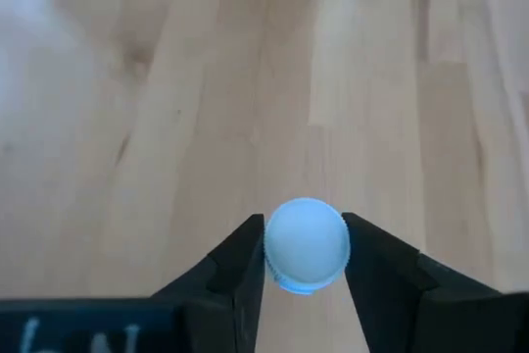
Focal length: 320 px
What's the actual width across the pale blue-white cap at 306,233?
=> 2.6 cm
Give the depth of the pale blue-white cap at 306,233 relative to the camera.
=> 9.5 cm
